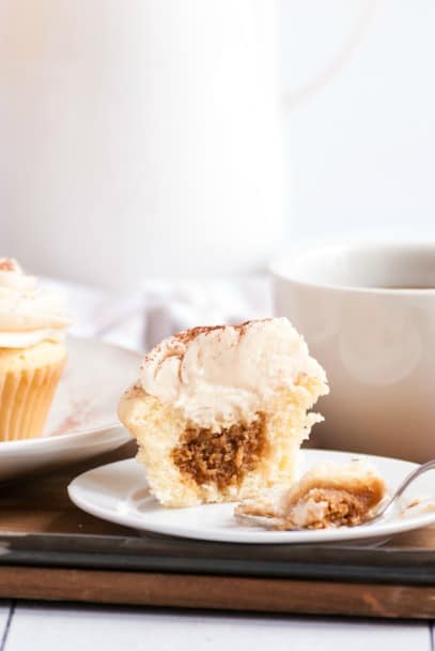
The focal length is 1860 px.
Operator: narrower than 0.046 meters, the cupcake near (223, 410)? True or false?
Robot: False.
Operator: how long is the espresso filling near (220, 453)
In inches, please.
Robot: Approx. 1.2 inches.
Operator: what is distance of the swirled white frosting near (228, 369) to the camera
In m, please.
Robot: Approx. 0.589 meters.
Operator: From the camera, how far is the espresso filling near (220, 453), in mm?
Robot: Approx. 597 millimeters.
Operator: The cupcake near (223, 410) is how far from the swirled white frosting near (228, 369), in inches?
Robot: Approx. 0.5 inches.
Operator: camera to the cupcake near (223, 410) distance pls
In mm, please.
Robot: Approx. 590 millimeters.
